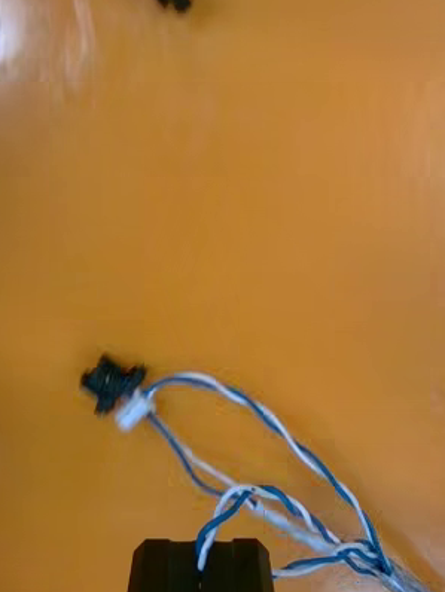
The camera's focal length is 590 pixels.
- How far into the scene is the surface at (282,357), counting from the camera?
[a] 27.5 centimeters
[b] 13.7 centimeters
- b
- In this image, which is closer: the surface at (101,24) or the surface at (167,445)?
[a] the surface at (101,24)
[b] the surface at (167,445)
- a
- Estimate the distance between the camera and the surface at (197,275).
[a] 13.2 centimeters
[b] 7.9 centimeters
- a
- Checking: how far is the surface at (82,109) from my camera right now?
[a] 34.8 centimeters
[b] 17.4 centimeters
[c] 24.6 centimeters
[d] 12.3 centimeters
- d
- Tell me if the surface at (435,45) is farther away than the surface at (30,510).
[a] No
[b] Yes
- a
